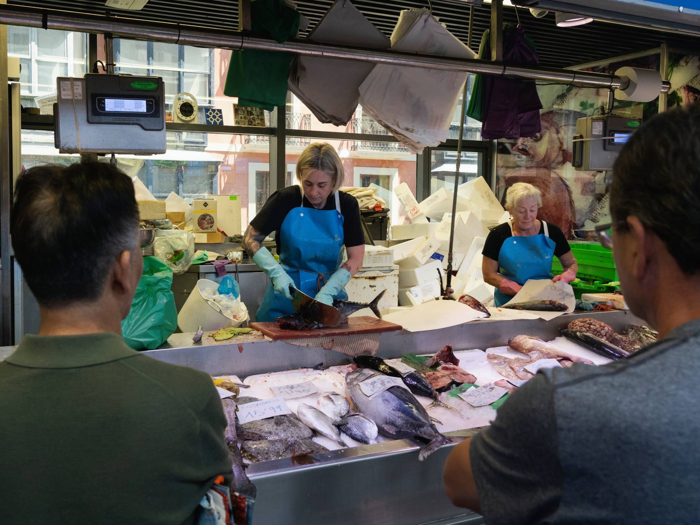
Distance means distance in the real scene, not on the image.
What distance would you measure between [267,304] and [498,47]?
7.38 feet

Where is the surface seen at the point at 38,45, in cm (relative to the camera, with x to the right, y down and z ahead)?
(-346, -242, 656)

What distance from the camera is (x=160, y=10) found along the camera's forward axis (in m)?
5.37

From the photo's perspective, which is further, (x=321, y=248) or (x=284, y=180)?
(x=284, y=180)

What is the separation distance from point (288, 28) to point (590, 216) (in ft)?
19.5

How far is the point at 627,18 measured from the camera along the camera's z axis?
3.16m

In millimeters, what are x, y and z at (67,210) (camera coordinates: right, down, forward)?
(-503, -92, 1053)

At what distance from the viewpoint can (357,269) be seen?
3.96 m

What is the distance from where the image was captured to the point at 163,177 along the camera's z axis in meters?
7.03

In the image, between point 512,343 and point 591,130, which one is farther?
point 591,130

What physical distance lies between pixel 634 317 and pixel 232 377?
2.76 metres

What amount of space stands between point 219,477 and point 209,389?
181 millimetres

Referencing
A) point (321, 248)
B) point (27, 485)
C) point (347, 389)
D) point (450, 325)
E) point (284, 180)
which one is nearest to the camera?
point (27, 485)

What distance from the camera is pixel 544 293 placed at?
13.3 ft

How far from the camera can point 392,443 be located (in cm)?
206

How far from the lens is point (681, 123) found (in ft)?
2.88

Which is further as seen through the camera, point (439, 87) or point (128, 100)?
point (439, 87)

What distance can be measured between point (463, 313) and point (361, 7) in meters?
3.37

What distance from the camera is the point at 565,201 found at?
8.24 metres

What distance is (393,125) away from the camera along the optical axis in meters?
3.99

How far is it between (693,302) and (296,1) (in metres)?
5.05

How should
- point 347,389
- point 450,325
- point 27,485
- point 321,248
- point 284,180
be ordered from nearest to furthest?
1. point 27,485
2. point 347,389
3. point 450,325
4. point 321,248
5. point 284,180

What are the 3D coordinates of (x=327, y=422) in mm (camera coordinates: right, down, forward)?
(-86, 597, 2233)
